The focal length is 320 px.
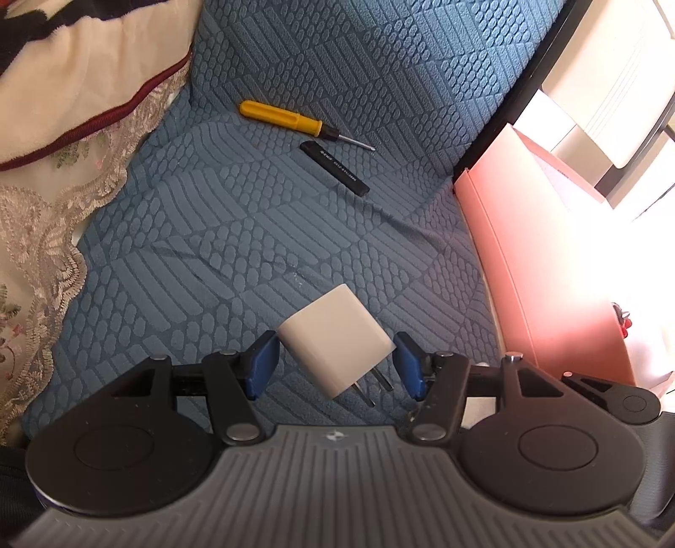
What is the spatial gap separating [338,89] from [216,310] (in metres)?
0.28

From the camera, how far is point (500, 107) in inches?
12.84

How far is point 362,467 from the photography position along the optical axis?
51mm

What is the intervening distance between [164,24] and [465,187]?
1.287ft

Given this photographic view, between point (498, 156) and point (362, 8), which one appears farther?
point (498, 156)

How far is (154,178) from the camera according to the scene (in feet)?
0.76

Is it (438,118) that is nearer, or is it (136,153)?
(136,153)

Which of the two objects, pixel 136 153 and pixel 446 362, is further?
pixel 136 153

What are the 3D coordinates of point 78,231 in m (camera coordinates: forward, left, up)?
(0.169, 0.188, 0.026)

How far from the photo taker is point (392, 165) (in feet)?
1.23

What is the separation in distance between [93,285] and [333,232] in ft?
0.66

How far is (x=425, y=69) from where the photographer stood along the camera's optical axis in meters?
0.30

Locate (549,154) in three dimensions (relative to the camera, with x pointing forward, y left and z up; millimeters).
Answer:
(353, -296, 158)

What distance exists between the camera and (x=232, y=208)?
25.1cm

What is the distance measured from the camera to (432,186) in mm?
387

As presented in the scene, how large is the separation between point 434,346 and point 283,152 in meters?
0.24

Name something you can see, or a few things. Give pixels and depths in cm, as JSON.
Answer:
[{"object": "yellow screwdriver", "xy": [283, 116], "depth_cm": 32.3}, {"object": "small white charger cube", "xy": [333, 337], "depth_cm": 12.7}, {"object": "blue sofa cushion", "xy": [236, 236], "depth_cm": 23.8}, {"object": "pink box", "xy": [506, 253], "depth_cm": 30.7}, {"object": "black stick", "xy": [336, 169], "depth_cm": 31.4}]

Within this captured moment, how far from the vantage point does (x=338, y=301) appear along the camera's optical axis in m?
0.13
